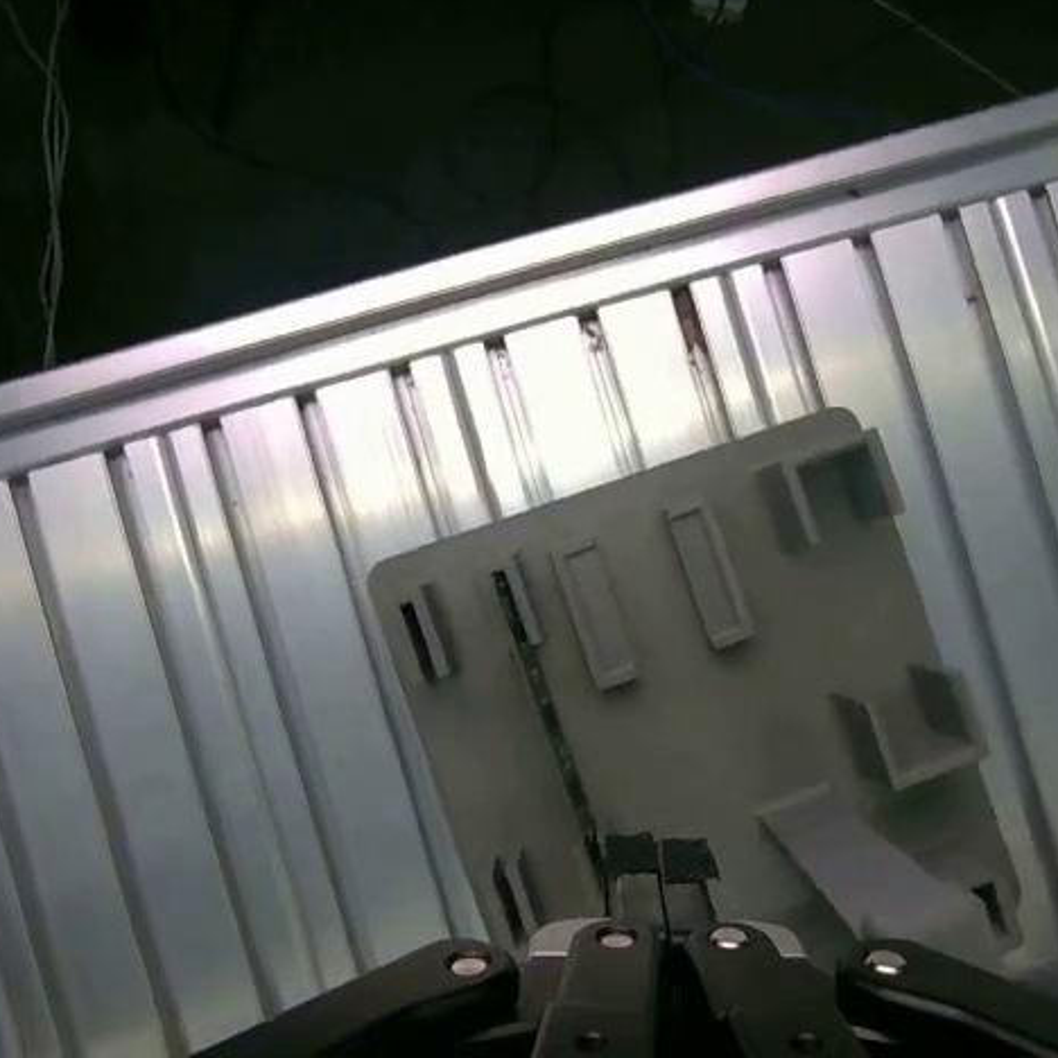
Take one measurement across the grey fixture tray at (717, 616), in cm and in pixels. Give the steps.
Physical span ≈ 19.9 cm
Edge pixels: (456, 841), (952, 672)
Span in pixels = √((952 - 456)² + (841 - 672)²) = 524 px
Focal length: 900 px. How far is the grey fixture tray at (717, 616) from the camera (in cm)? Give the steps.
Distance from the camera = focal length × physical span / span in pixels = 900 × 19.9 / 524 = 34.2 cm
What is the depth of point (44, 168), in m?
1.15
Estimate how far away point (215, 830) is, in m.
0.36
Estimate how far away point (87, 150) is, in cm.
115.4
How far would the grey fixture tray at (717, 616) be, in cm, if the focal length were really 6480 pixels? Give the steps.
Distance from the camera = focal length × physical span / span in pixels = 6480 × 19.9 / 524 = 246.1 cm
